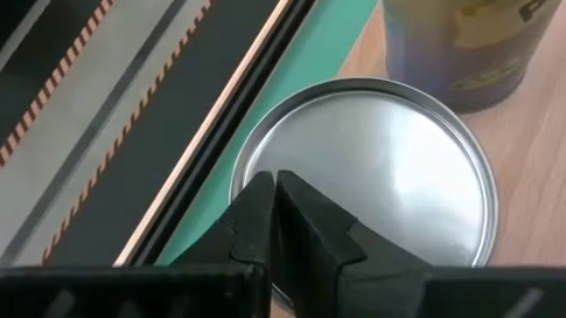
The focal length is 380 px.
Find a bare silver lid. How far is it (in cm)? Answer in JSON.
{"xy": [368, 179], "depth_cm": 12.3}
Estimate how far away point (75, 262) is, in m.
1.41
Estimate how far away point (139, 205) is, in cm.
139.5
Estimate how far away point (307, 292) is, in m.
0.07
